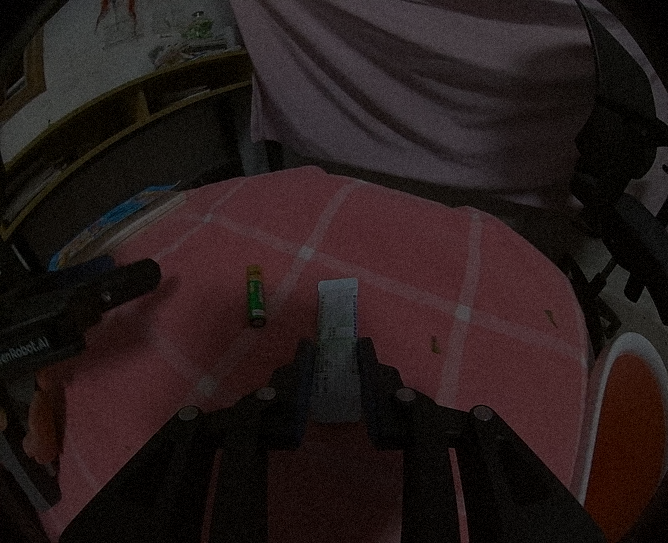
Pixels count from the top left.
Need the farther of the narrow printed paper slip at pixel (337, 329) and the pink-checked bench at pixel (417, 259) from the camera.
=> the pink-checked bench
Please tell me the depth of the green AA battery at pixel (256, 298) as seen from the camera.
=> 13.8 cm
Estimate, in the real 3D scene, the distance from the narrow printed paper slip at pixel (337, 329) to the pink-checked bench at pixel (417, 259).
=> 7.1 cm
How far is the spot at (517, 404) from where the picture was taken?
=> 9.3 cm
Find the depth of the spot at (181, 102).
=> 54.3 cm
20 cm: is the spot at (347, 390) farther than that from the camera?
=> no
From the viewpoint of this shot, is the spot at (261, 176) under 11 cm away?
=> no
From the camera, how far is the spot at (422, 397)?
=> 7.4 cm
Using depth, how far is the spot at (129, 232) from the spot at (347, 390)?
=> 25.8 cm
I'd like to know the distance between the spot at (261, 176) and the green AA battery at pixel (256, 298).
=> 15.0 cm
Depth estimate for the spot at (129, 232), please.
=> 20.4 cm
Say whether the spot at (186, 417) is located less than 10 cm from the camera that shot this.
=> yes
